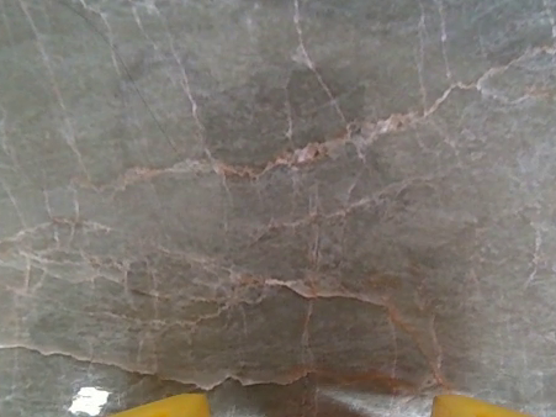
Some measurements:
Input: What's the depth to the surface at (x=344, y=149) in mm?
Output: 90 mm
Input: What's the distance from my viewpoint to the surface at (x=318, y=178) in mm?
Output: 91 mm
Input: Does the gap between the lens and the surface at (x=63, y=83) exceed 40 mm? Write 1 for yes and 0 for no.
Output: 1
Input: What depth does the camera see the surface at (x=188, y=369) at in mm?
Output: 97 mm
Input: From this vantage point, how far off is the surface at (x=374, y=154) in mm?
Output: 90 mm
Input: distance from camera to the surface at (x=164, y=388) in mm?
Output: 97 mm
